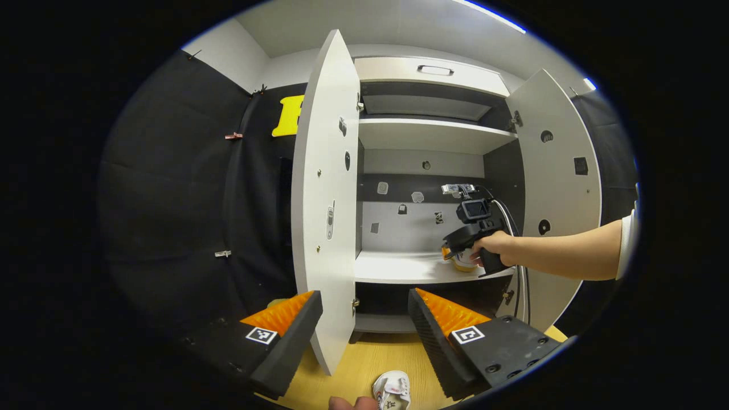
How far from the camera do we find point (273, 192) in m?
0.834

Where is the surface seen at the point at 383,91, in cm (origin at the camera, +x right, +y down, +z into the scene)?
(6.4, -42.8, 49.0)

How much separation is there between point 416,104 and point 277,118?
0.757m

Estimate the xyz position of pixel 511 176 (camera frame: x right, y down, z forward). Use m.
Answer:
(0.469, -0.107, 0.432)

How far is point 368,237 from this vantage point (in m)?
0.705

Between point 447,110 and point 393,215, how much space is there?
0.531 meters

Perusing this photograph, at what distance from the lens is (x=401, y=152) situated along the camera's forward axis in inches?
26.36

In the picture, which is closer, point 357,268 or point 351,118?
point 351,118

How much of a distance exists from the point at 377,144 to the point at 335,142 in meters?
0.409

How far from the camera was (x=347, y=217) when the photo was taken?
1.144 feet

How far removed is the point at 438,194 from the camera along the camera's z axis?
2.170 feet

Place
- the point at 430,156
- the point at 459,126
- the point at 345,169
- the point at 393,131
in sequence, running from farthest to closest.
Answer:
the point at 430,156 → the point at 393,131 → the point at 459,126 → the point at 345,169

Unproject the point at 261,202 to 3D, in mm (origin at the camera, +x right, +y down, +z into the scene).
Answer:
(-530, -21, 835)

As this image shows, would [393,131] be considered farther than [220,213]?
No

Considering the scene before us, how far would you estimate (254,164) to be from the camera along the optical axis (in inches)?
33.02

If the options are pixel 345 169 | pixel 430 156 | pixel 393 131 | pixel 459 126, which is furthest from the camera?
pixel 430 156

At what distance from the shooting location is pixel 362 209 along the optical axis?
2.259 ft

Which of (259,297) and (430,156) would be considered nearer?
(430,156)

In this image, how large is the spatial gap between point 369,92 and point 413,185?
0.419m

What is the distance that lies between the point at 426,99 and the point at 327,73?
1.577ft

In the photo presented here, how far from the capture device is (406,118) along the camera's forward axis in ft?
2.217

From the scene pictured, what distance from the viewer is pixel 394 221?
689 mm

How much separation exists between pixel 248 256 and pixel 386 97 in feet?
3.535
